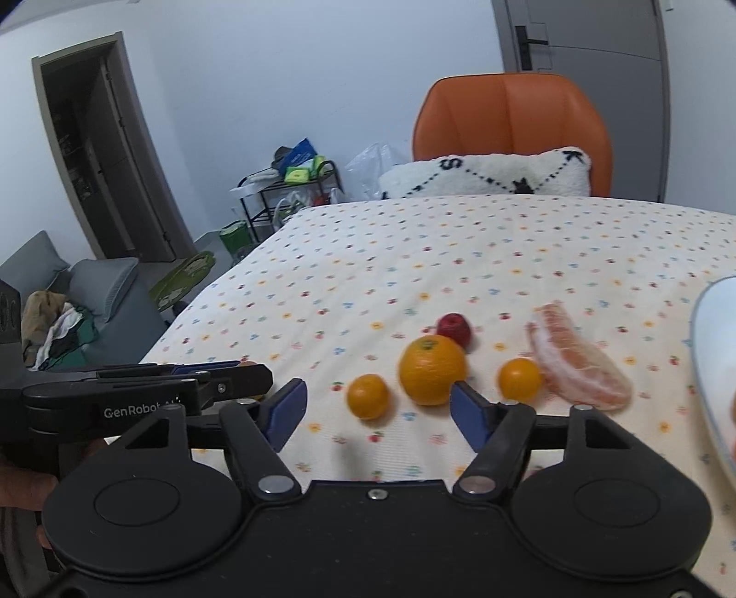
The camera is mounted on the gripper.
Query: Camera distance of the red fruit @ x=453, y=328? No need to be exact.
Result: Approximately 8 inches.
Query: Work out how far the pomelo segment @ x=576, y=361 is from the camera's viewpoint. No need to be exact.
Result: Approximately 6 inches.
Query: Is the spot at pixel x=200, y=167 at a shallower depth than the orange chair @ x=511, y=115?
Result: No.
Query: The white cushion @ x=486, y=178 and the spot at pixel x=569, y=262: which is further from the camera?
Result: The white cushion @ x=486, y=178.
Query: nearer the camera? the spot at pixel x=606, y=158 or the spot at pixel x=228, y=375
Result: The spot at pixel x=228, y=375.
